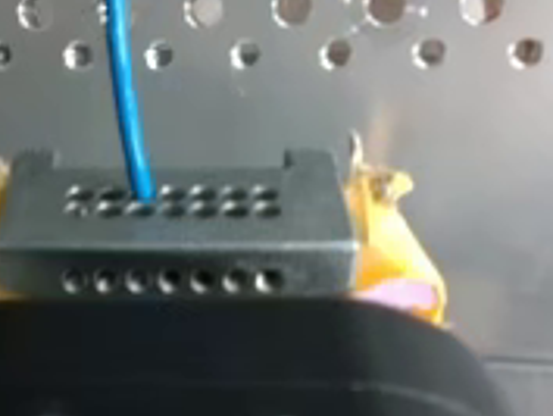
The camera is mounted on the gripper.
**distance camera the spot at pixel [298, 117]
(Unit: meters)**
I'd say 0.221 m.

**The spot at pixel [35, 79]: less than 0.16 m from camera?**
No

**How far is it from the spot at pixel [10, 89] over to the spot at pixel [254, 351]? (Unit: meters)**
That's roughly 0.158 m.

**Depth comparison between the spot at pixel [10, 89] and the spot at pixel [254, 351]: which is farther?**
The spot at pixel [10, 89], I'd say.

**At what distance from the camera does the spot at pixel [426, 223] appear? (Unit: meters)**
It's about 0.224 m away.

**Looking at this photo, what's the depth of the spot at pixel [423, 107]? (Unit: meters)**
0.219 m, roughly.

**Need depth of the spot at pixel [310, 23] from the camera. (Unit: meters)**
0.216 m or so.

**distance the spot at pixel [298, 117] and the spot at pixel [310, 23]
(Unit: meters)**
Around 0.021 m.

